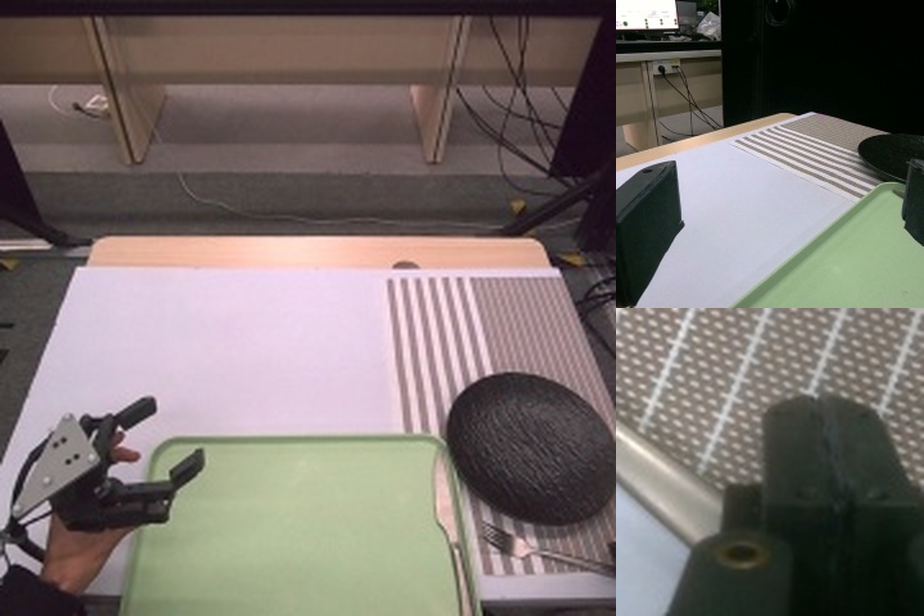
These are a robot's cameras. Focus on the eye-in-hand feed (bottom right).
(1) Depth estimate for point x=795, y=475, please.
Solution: Approx. 8.1 centimetres
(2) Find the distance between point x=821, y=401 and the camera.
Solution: Approx. 11.8 centimetres
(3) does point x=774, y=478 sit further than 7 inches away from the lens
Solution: No
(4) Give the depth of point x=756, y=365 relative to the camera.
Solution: Approx. 11.8 centimetres
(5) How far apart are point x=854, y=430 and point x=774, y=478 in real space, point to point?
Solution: Approx. 1.6 centimetres
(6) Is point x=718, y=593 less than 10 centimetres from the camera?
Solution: Yes
